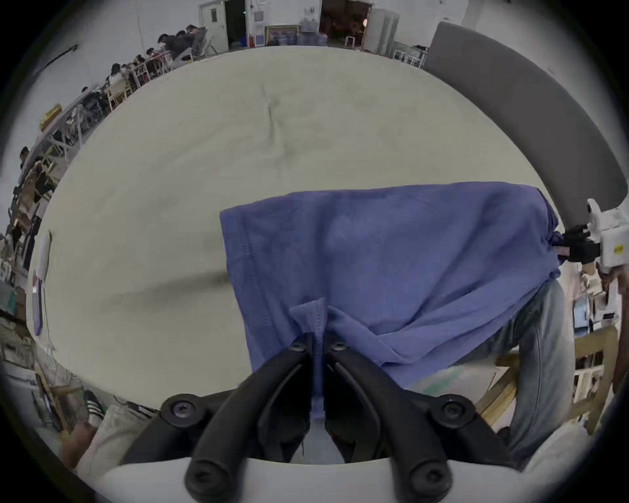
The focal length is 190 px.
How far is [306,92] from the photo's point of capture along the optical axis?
0.708 feet

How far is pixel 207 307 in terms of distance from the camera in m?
0.215
